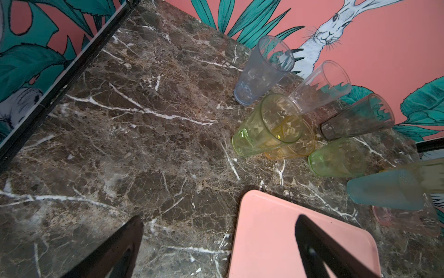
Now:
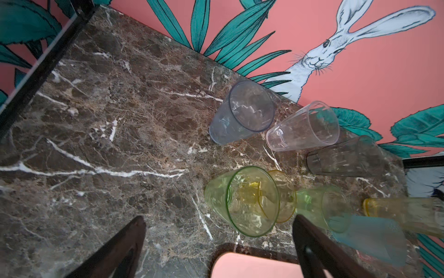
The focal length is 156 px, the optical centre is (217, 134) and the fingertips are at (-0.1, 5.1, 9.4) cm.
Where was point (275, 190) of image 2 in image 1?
[300, 122]
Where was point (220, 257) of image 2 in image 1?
[246, 193]
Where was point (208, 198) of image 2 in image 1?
[234, 145]
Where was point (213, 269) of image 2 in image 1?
[241, 203]
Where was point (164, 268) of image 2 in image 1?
[199, 195]
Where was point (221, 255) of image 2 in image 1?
[247, 192]
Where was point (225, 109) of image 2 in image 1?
[255, 57]
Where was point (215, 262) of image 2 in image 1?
[242, 198]
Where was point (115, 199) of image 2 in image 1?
[159, 134]
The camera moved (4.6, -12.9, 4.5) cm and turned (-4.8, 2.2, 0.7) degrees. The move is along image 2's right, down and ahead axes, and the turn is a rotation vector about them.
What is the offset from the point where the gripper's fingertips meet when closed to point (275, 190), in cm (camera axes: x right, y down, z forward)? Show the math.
In image 1: (300, 122)
Lens distortion: small
Corrected for the turn = (300, 122) rotated by (4.8, -2.2, -0.7) degrees = (293, 108)
Parallax in y = 108 - 190 = -82 px
Pixels from centre = 108 - 134 = -26 px
Depth = (focal length · move down - pixels from centre · move ahead) / parallax = (156 · (-12.9) - (-26) · 4.5) / (-82) = (-2012.4 - (-117)) / (-82) = -1895.4 / (-82) = 23.1 cm
Right of the camera ≈ 8.5 cm
Down from the camera ≈ 7.7 cm
From the fingertips = (right, down, depth) - fingertips = (8.5, 7.7, 23.1) - (-0.1, 5.1, 9.4) = (8.6, 2.6, 13.7) cm
Between the fingers? no
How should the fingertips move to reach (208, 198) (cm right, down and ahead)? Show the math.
In image 1: (234, 145)
Lens distortion: small
Corrected for the turn = (234, 145) rotated by (4.8, -2.2, -0.7) degrees = (228, 132)
Parallax in y = 132 - 198 = -66 px
Pixels from centre = 132 - 134 = -2 px
Depth = (focal length · move down - pixels from centre · move ahead) / parallax = (156 · (-12.9) - (-2) · 4.5) / (-66) = (-2012.4 - (-9)) / (-66) = -2003.4 / (-66) = 30.4 cm
Right of the camera ≈ -1.8 cm
Down from the camera ≈ 11.6 cm
From the fingertips = (right, down, depth) - fingertips = (-1.8, 11.6, 30.4) - (-0.1, 5.1, 9.4) = (-1.7, 6.5, 21.0) cm
Between the fingers? no
